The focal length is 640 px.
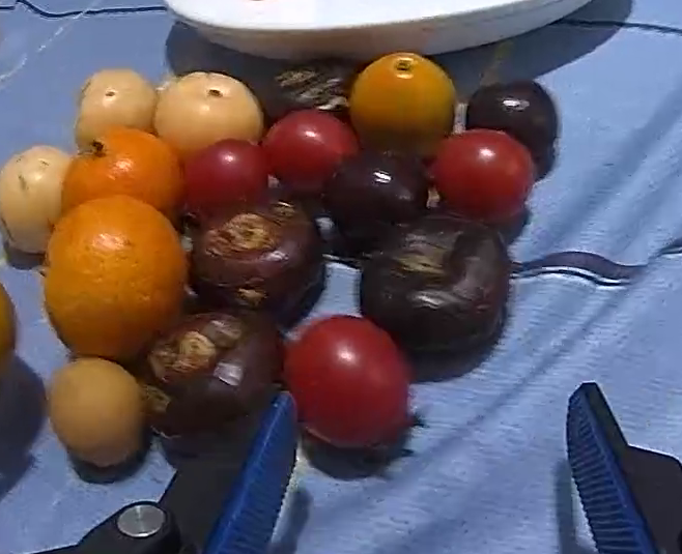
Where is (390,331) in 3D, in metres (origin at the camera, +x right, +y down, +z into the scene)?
(0.012, 0.013, 0.155)

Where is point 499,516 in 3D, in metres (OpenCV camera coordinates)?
(0.033, 0.052, 0.129)

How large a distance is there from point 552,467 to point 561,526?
0.01m

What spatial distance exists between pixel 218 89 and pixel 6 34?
1.010 feet

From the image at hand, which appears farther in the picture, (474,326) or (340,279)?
(340,279)

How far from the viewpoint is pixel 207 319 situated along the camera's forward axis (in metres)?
0.16

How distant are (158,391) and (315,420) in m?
0.04

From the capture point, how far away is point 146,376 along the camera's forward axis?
156 mm

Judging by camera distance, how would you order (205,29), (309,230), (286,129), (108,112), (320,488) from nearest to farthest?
(320,488)
(309,230)
(286,129)
(108,112)
(205,29)

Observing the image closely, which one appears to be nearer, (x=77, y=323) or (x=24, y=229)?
(x=77, y=323)

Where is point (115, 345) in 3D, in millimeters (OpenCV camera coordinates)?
(-60, 18, 161)

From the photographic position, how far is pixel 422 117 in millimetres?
200

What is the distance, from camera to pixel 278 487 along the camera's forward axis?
0.11 meters

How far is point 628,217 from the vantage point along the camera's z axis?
0.18m

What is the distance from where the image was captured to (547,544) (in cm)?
12.3

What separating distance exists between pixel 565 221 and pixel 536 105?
4.0 centimetres

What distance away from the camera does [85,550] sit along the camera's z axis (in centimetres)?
7.5

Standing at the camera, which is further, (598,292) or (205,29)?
(205,29)

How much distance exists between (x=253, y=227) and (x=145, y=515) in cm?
11.1

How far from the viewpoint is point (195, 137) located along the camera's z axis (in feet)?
0.71

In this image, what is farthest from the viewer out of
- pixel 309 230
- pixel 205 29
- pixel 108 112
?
pixel 205 29

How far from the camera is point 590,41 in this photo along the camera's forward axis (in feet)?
0.84

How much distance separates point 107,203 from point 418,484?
0.362ft
